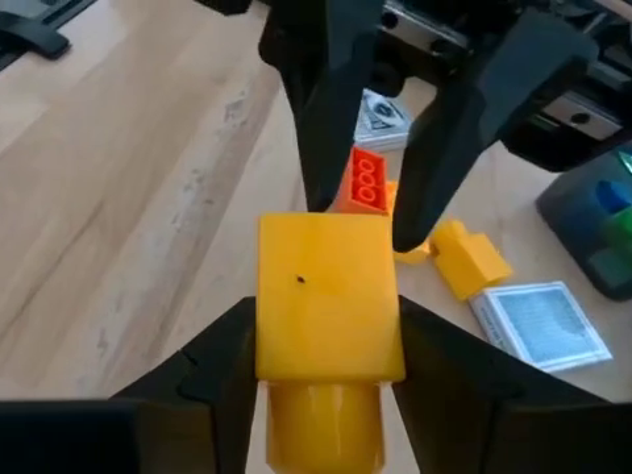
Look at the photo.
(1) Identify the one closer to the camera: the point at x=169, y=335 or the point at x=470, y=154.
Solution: the point at x=470, y=154
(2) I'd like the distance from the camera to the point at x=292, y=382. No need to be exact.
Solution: 9 cm
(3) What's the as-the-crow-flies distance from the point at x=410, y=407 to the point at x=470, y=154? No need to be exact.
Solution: 7 cm
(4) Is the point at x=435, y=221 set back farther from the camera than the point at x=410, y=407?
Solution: yes
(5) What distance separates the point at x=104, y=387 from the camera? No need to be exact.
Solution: 20 cm
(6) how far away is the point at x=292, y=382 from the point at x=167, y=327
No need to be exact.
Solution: 16 cm
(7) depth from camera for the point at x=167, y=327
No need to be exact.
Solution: 23 cm
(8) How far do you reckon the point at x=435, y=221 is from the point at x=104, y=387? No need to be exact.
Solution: 17 cm
